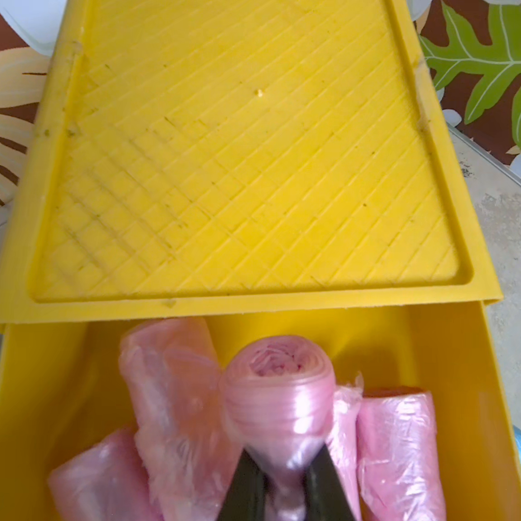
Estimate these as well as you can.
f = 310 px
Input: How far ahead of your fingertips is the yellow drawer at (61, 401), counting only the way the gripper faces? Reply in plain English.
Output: The yellow drawer at (61, 401): 32 mm.
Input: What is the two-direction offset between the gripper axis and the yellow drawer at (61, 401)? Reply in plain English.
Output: Shift 98 mm to the left and 21 mm down.
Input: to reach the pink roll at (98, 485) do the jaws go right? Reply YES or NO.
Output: NO.
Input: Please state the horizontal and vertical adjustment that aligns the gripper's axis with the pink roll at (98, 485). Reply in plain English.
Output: The in-plane displacement from the gripper axis to the pink roll at (98, 485) amounts to 72 mm to the left and 34 mm down.
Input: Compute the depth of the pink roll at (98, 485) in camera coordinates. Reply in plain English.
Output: Roughly 116 mm.
